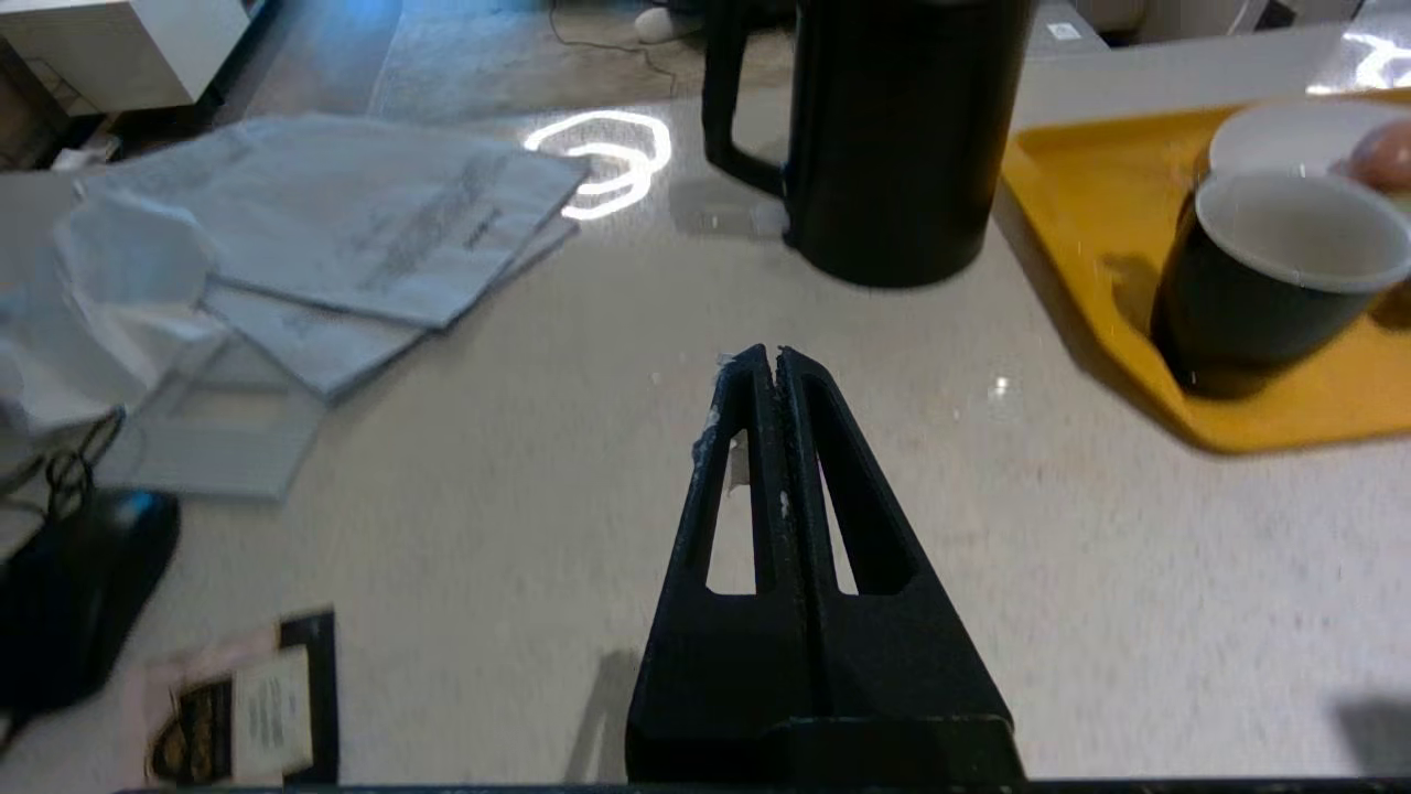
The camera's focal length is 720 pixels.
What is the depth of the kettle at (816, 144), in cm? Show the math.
Real size ≈ 17.8 cm
Endpoints: (704, 144), (1004, 144)
Size in pixels = 1004 − 704 = 300 px
Distance from the camera = focal length × real size / size in pixels = 720 × 17.8 / 300 = 42.7 cm
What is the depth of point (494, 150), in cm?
59.2
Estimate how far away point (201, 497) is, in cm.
40.0
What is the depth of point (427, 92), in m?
2.376
